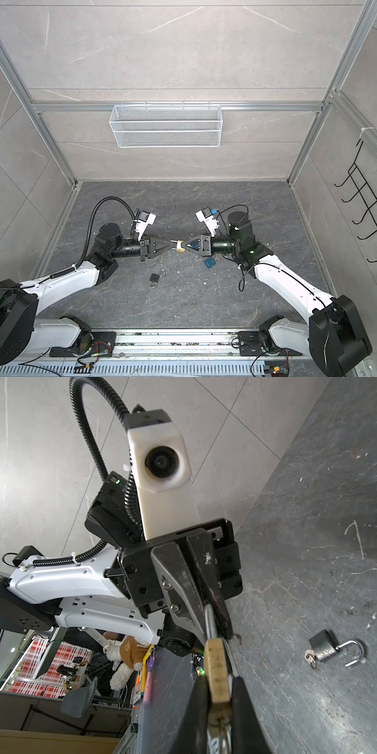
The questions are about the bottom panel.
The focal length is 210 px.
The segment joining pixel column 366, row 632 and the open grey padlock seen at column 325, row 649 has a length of 2.1 in.
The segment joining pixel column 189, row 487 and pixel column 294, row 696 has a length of 12.1 in.
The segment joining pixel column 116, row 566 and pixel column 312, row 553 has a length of 12.7 in.
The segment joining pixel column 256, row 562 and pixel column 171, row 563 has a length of 15.6 in.
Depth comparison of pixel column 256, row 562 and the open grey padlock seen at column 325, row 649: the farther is pixel column 256, row 562.
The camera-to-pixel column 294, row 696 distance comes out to 11.3 in.
